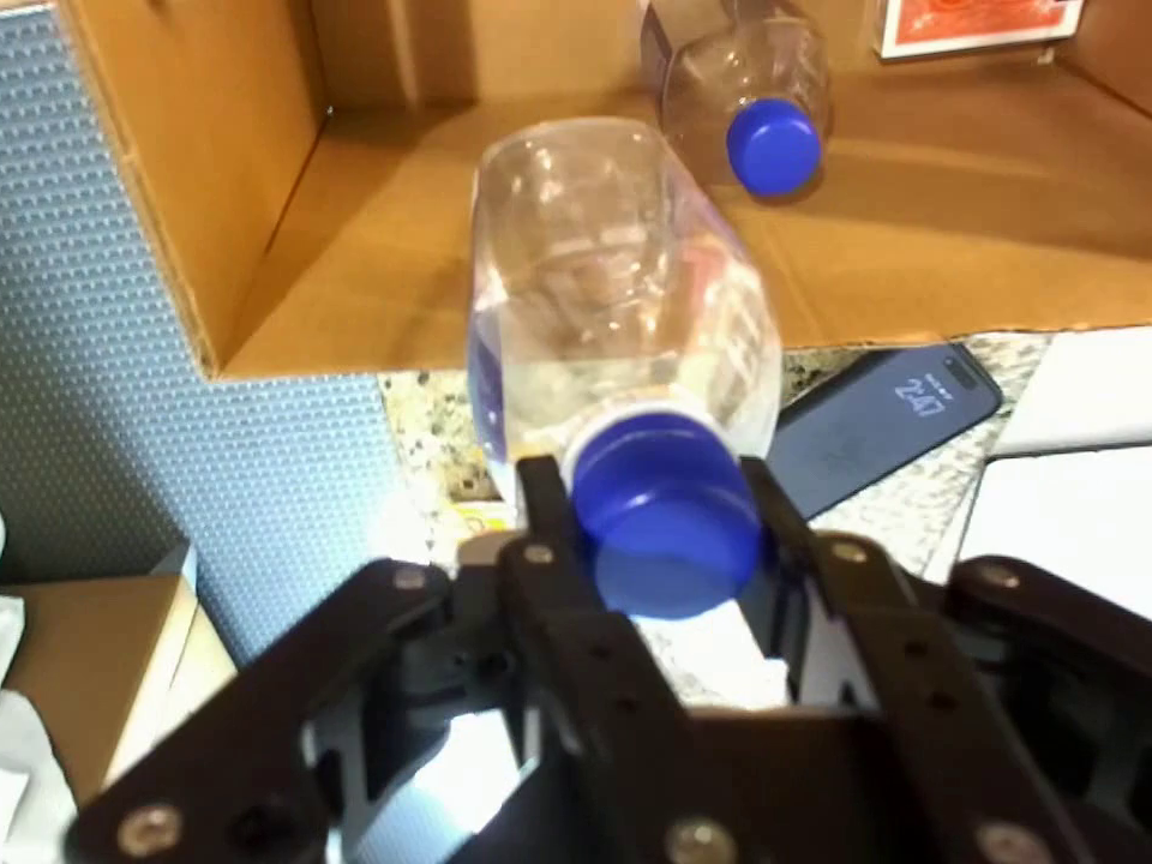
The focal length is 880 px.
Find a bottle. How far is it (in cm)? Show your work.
Pixel: (623, 343)
Opposite edges: (468, 362), (781, 372)
Size in pixels = √((781 − 468)² + (372 − 362)²) = 313 px
Actual size ≈ 6.9 cm
Distance from the camera = focal length × actual size / size in pixels = 880 × 6.9 / 313 = 19.4 cm
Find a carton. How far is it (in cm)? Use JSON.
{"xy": [1029, 202], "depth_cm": 33.4}
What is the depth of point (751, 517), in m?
0.139
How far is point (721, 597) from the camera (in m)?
0.142
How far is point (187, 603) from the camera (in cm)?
194.9
